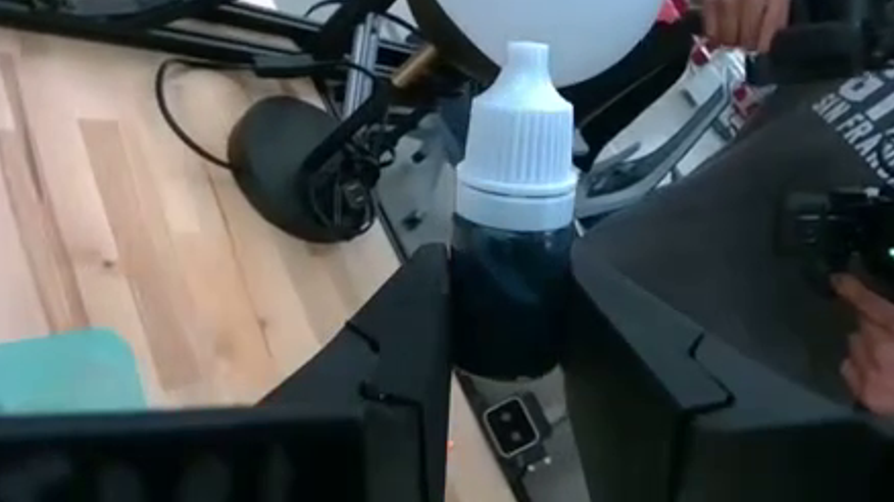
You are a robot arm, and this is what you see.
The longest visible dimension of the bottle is 1.9 in.
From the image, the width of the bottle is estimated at 0.6 in.
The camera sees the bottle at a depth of 3.5 in.
